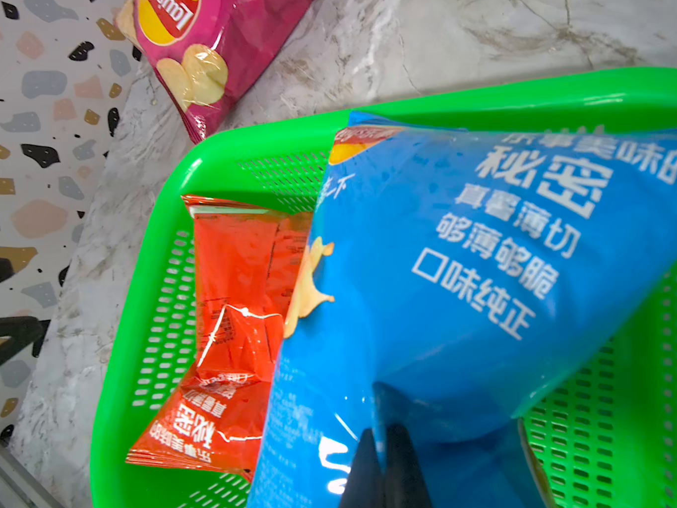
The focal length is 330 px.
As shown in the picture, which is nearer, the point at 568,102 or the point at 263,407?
the point at 568,102

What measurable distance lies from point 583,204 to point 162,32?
45.1 cm

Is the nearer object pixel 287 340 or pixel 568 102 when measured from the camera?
pixel 287 340

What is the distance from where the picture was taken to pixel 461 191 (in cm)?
9.4

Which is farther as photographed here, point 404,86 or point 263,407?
point 404,86

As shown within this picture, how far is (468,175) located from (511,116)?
0.09 metres

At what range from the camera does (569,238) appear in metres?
0.07

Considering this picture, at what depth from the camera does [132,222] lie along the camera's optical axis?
20.06 inches

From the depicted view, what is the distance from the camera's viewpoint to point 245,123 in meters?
0.43

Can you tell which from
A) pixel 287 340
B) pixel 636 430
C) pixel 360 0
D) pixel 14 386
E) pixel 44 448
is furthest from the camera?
pixel 14 386

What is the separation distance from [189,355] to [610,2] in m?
0.42

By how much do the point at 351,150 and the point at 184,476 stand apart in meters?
0.26

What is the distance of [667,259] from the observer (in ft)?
0.23

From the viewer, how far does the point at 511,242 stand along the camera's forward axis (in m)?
0.08

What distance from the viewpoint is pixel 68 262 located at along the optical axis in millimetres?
630

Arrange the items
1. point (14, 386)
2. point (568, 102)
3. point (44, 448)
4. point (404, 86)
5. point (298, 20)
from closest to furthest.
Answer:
point (568, 102), point (404, 86), point (298, 20), point (44, 448), point (14, 386)

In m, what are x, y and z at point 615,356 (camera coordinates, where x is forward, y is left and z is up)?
(0.175, -0.164, -0.057)

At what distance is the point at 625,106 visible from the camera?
12.9 cm

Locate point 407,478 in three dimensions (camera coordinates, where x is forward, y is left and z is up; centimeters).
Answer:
(7.0, -1.5, -4.5)

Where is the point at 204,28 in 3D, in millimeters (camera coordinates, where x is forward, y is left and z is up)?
(371, 136, 218)

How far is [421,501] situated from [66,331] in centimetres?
61.4

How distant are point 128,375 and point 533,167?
298 millimetres

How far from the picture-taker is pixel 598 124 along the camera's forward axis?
140mm
